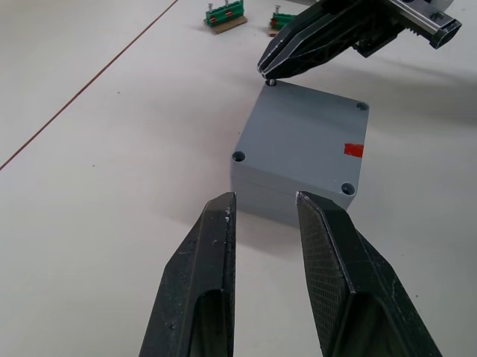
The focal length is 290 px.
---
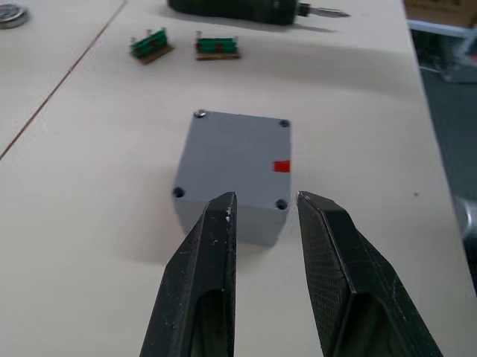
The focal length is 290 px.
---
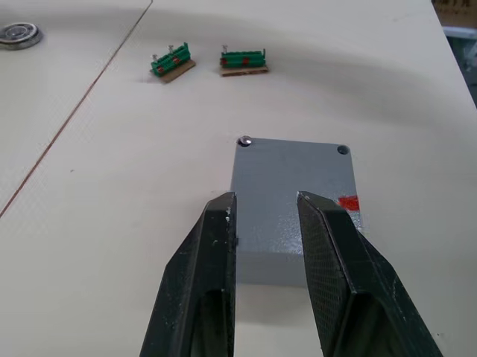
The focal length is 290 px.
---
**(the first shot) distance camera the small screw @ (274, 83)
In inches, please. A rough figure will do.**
8

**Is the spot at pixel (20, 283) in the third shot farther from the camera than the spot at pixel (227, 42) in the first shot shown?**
No

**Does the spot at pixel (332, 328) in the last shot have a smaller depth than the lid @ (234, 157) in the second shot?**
Yes

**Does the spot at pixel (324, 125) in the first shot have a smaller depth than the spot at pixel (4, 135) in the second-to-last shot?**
Yes

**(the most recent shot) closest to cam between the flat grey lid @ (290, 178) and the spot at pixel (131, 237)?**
flat grey lid @ (290, 178)

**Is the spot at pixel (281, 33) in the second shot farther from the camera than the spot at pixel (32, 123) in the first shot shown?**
Yes

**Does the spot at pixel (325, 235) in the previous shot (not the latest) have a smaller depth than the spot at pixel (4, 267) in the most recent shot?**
Yes

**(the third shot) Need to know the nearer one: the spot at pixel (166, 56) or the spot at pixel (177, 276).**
spot at pixel (177, 276)

